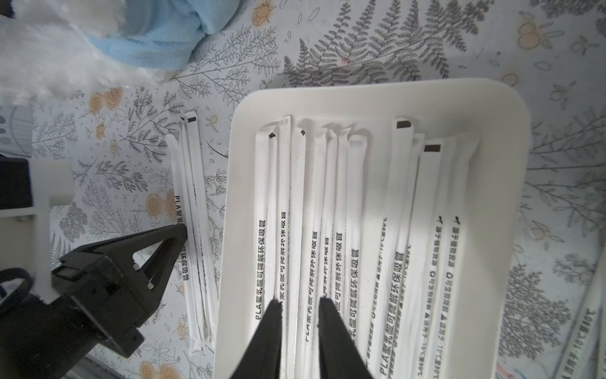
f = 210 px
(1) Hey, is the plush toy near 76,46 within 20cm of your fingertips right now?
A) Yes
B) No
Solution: B)
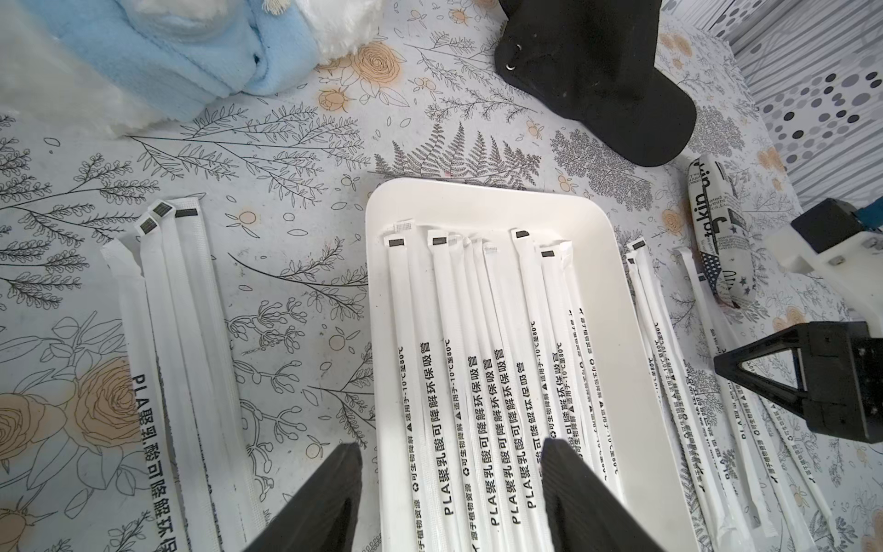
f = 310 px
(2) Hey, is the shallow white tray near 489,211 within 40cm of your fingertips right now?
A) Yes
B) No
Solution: A)
